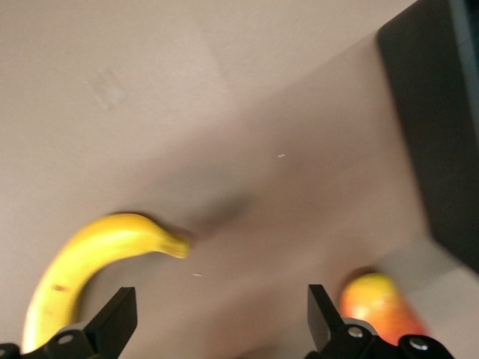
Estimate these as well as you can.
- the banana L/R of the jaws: left
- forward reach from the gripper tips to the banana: 3.2 inches
